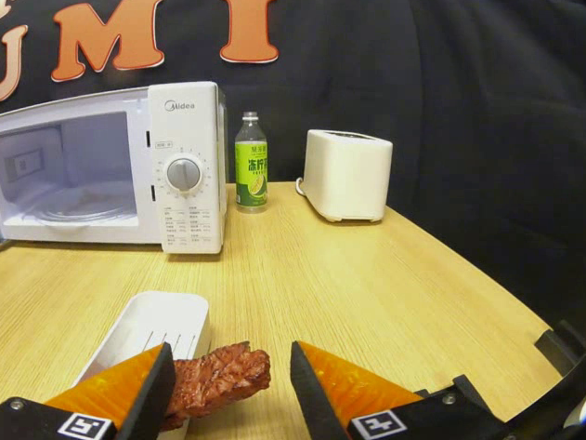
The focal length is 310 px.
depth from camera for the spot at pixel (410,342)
roughly 24cm
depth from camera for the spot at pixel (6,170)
roughly 32cm
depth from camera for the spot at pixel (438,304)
roughly 30cm
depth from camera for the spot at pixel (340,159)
roughly 46cm
